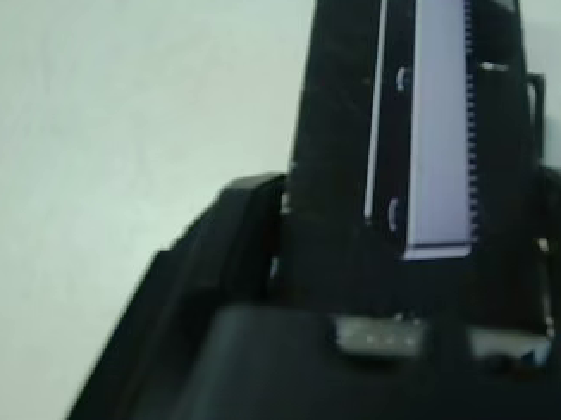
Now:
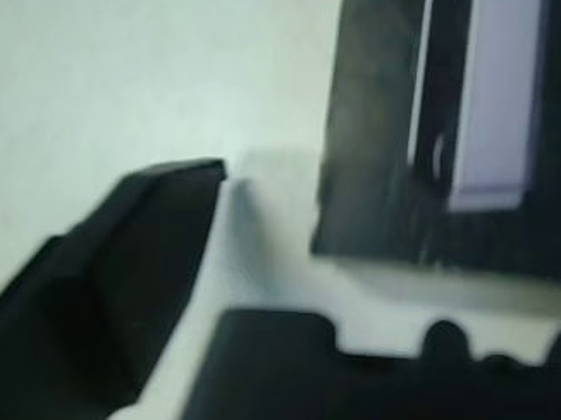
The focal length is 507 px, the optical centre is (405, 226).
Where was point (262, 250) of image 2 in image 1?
hidden
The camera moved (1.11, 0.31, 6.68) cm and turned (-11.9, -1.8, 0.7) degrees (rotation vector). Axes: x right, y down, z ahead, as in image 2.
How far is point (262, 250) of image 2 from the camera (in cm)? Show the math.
Same point in image 1: hidden, so can't triangulate
Depth by eye ≈ 12.7 cm
